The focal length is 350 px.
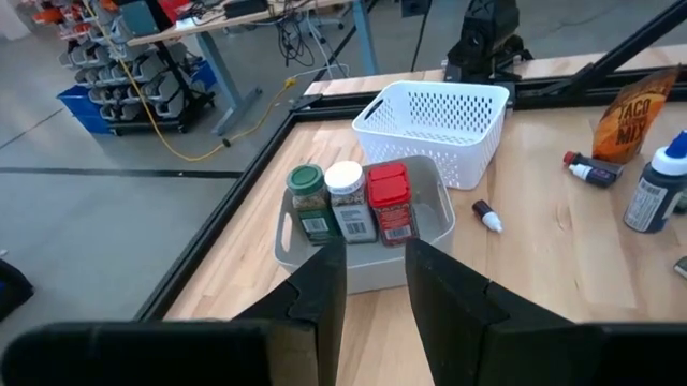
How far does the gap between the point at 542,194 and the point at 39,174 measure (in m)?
3.884

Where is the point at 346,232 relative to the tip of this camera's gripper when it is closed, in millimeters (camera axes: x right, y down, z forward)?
(-10, 26, 331)

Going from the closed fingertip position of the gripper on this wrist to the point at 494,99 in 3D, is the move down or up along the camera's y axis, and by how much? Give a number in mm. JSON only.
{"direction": "up", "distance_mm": 162}

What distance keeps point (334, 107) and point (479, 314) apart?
0.694 metres

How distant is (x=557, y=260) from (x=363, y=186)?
0.744ft

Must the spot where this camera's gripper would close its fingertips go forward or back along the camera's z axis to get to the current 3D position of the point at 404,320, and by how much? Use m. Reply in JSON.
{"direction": "forward", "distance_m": 0.259}

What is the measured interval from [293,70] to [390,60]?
98.5cm

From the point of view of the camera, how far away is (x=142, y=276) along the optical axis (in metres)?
1.783

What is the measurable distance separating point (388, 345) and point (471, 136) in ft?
1.198

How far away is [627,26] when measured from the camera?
2.388 m

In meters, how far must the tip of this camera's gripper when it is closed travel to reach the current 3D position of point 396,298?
0.298

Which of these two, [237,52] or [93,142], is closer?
[93,142]

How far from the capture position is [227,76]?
9.067 feet

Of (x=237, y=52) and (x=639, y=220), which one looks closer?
(x=639, y=220)

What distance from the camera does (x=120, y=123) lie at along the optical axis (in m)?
3.070

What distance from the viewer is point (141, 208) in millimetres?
2239

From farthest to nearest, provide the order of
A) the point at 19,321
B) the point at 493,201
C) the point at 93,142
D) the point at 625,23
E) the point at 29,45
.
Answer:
the point at 29,45 > the point at 93,142 > the point at 625,23 > the point at 19,321 > the point at 493,201

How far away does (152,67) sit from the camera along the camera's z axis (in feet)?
8.586

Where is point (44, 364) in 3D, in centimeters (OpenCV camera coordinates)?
(-3.1, 1.7, 3.5)

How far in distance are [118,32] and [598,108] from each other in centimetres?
279.6

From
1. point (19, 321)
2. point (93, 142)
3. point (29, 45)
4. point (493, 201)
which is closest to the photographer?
point (493, 201)

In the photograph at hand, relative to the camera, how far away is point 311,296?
0.068 metres

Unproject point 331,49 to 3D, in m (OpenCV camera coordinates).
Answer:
(-0.150, -1.440, 3.411)

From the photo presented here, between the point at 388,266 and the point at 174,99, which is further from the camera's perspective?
the point at 174,99

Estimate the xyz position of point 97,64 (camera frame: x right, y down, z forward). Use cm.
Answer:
(-191.1, -100.8, 263.7)

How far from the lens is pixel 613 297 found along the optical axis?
332 millimetres

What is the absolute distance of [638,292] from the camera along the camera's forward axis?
13.01 inches
